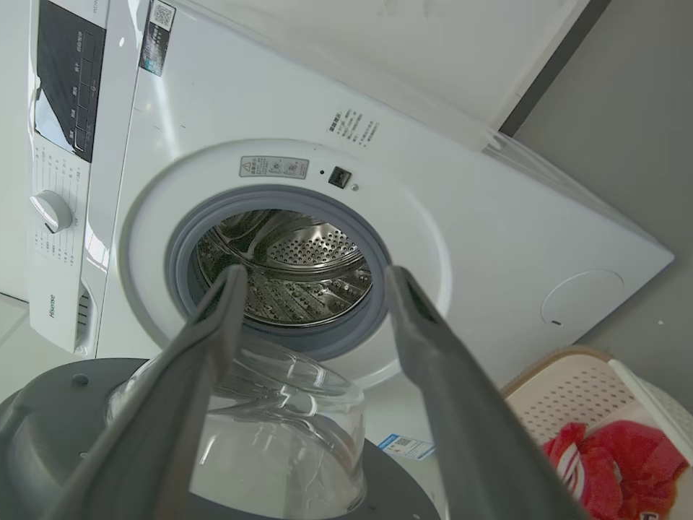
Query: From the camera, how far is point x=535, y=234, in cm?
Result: around 46.3 centimetres
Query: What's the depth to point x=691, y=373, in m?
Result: around 0.462 metres
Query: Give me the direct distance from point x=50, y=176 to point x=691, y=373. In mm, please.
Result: around 840 millimetres
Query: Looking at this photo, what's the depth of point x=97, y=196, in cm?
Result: around 42.1 centimetres
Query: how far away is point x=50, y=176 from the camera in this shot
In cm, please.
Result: around 41.2 centimetres
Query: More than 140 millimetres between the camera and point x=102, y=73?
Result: yes
